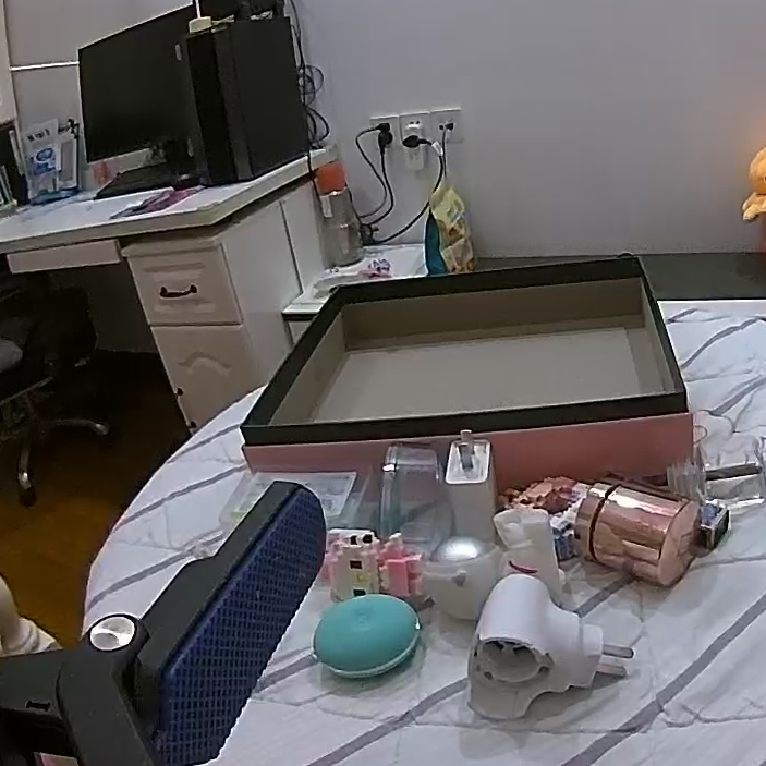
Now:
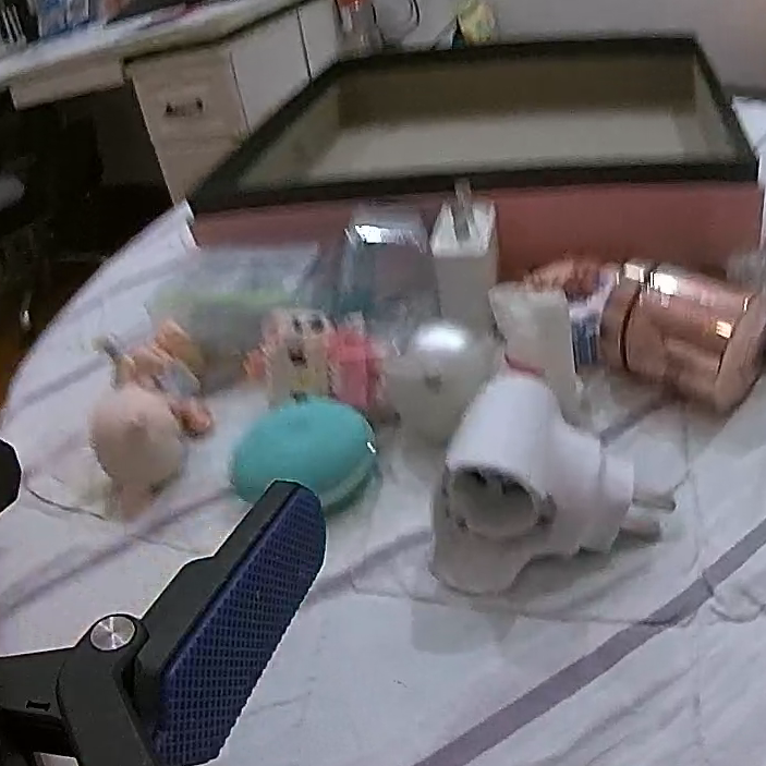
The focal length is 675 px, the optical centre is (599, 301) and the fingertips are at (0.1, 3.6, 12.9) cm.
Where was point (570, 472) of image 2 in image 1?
[559, 636]
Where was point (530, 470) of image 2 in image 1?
[532, 637]
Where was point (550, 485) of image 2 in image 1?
[547, 646]
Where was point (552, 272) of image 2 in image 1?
[536, 492]
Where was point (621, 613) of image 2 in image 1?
[601, 726]
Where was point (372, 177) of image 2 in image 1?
[392, 417]
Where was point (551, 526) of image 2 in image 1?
[549, 673]
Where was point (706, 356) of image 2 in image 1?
[651, 549]
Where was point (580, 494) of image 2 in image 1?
[567, 650]
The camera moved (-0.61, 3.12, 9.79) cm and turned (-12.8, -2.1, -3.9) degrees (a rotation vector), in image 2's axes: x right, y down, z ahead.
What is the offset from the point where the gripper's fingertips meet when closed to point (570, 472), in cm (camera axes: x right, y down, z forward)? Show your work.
Match in image 1: (559, 636)
Lens distortion: too large to triangulate
Depth ≈ 17.9 cm
Right of the camera = (x − centre x) × depth ÷ focal length = (570 − 599) × 17.9 ÷ 675 = -0.8 cm
Down from the camera = (y − centre y) × depth ÷ focal length = (472 − 301) × 17.9 ÷ 675 = 4.5 cm
From the fingertips = (right, down, depth) − fingertips = (-0.8, 4.5, 17.9) − (0.1, 3.6, 12.9) = (-0.9, 0.9, 5.0) cm
Would closing now pinch that exact spot? no
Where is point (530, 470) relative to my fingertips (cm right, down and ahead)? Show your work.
Match in image 1: (532, 637)
Lens distortion: too large to triangulate
Depth ≈ 16.6 cm
Right of the camera = (x − centre x) × depth ÷ focal length = (530 − 599) × 16.6 ÷ 675 = -1.7 cm
Down from the camera = (y − centre y) × depth ÷ focal length = (470 − 301) × 16.6 ÷ 675 = 4.2 cm
From the fingertips = (right, down, depth) − fingertips = (-1.7, 4.2, 16.6) − (0.1, 3.6, 12.9) = (-1.8, 0.6, 3.7) cm
Would closing now pinch that exact spot? no
